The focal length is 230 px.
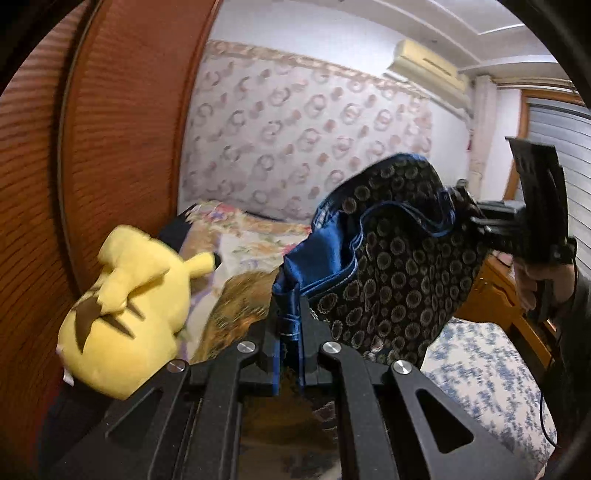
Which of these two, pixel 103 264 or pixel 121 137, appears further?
pixel 121 137

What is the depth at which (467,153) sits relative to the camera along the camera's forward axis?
1780 millimetres

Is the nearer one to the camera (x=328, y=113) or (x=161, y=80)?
(x=161, y=80)

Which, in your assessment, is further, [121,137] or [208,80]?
[208,80]

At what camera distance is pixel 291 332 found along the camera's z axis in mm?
87

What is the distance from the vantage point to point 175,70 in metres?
0.626

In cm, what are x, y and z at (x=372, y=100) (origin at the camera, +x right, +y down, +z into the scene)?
(72.4, -132.9, 162.5)

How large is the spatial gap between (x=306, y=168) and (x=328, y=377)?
1.984 metres

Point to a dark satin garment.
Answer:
[399,266]

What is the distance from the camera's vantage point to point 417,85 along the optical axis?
1503 mm

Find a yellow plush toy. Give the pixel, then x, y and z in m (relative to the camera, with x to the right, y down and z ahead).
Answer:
(126, 307), at (-0.294, 0.102, 0.326)

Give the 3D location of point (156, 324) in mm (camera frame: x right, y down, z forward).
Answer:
(-256, 142, 368)

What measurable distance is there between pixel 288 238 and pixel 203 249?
496 mm

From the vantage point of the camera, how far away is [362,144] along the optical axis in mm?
1815

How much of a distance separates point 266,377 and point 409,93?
240.8 centimetres

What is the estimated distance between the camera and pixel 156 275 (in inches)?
15.51

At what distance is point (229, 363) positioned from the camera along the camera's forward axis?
2.64 inches

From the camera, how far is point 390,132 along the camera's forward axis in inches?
69.07

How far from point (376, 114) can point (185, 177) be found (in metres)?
1.831
